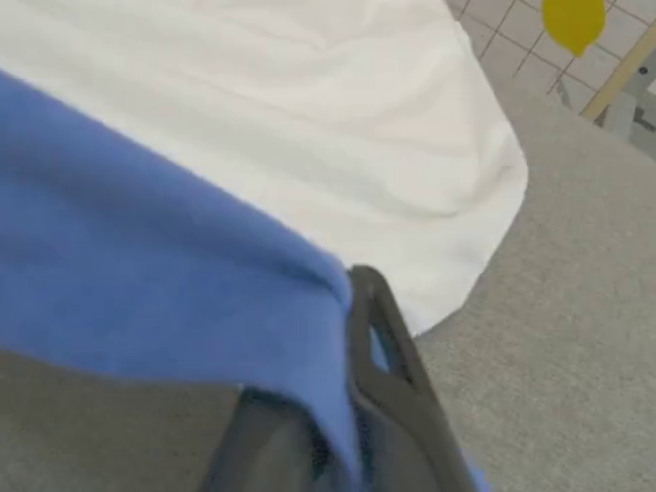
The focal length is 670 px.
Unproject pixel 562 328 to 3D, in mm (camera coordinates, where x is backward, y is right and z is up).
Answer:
(-251, 87, -31)

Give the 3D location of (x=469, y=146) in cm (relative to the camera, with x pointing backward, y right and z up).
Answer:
(-28.4, 6.0, 4.2)

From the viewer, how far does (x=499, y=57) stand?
85.9 cm

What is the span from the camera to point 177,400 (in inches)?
7.23

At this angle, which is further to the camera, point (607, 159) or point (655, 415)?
point (607, 159)

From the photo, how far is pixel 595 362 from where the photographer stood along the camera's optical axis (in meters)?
0.25

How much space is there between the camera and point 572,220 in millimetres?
292

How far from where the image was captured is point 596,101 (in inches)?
32.86

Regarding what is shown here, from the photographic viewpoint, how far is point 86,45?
0.758ft

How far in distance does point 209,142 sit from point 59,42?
6.2 centimetres

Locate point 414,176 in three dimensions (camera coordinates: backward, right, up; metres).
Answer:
(-0.259, 0.034, 0.027)

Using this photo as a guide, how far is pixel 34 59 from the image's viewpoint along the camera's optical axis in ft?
0.72

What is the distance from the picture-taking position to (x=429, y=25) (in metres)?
0.33

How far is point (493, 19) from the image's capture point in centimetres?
83.1

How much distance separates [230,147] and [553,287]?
13.5cm

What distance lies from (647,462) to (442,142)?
0.460 ft

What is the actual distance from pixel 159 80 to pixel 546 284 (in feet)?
0.54

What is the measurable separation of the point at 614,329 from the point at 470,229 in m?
0.07

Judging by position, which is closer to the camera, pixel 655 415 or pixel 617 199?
pixel 655 415

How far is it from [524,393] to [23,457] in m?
0.15
